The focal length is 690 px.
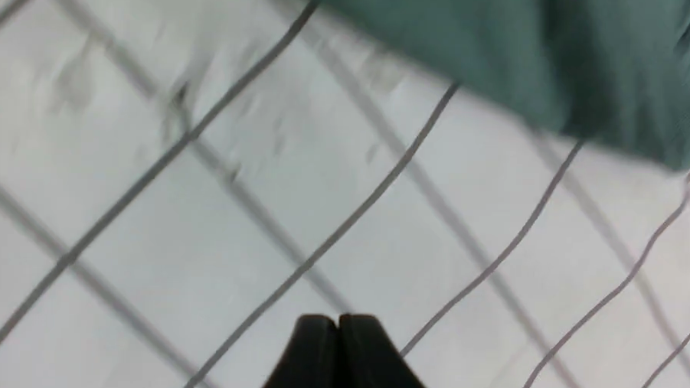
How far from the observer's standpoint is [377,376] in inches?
3.62

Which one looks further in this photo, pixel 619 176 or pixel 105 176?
pixel 619 176

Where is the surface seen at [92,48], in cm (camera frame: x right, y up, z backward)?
(-6.4, 3.7, -17.3)

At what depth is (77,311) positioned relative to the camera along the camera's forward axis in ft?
0.604

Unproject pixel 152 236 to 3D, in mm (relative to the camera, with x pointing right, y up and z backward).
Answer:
(-53, -12, -189)

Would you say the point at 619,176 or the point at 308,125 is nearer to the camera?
the point at 308,125

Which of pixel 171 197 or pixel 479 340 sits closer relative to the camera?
pixel 171 197

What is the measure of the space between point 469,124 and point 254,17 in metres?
0.076

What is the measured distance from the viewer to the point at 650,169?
0.254m

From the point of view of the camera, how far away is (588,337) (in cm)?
26.0

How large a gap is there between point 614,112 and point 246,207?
12.8 cm

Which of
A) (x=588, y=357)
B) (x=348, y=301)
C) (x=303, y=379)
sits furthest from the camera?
(x=588, y=357)

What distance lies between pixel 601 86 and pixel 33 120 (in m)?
0.174

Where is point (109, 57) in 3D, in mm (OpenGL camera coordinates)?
(-60, 35, -175)

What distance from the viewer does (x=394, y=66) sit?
8.07 inches

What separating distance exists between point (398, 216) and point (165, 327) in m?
0.078

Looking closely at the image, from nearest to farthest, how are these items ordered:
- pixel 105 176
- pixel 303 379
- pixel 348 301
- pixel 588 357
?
pixel 303 379
pixel 105 176
pixel 348 301
pixel 588 357

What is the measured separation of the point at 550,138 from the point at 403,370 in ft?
0.514

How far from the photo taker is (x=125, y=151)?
0.182 m

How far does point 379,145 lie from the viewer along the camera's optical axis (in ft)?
0.692

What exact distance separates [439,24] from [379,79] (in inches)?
0.93

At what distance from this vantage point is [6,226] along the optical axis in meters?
0.173

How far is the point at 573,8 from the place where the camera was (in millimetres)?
224
